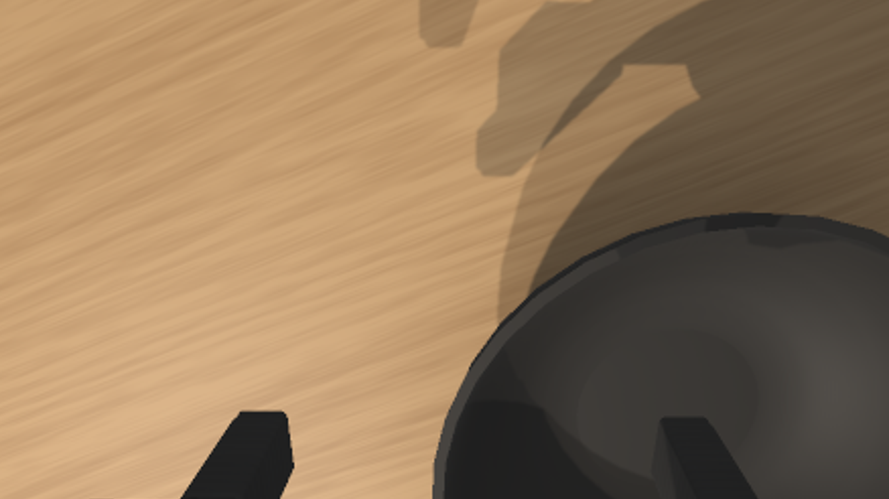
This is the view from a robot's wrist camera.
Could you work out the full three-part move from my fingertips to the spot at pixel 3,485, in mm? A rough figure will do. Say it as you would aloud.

left one hundred sixty-five millimetres; down sixty-eight millimetres; forward sixty-nine millimetres

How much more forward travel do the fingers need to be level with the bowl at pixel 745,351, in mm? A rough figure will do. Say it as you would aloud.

seventy-two millimetres

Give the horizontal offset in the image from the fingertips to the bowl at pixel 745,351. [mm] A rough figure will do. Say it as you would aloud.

right eighty-six millimetres

